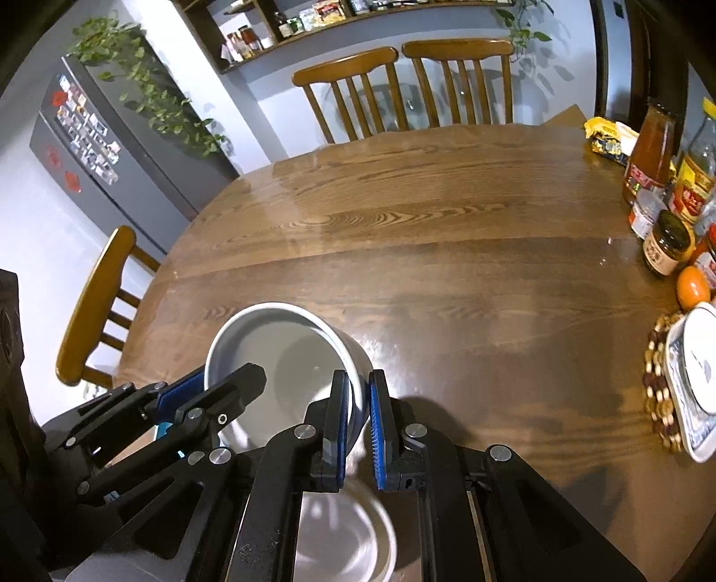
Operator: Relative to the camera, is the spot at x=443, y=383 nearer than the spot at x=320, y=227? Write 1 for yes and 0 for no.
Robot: 1
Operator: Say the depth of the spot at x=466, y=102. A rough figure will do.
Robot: 83 centimeters.
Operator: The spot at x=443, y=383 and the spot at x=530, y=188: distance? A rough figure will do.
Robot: 30 centimeters.
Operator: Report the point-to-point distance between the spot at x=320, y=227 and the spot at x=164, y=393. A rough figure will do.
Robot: 33 centimeters.
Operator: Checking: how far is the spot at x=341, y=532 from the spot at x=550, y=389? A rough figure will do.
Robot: 22 centimeters.
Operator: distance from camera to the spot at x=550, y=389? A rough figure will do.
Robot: 19 centimeters.
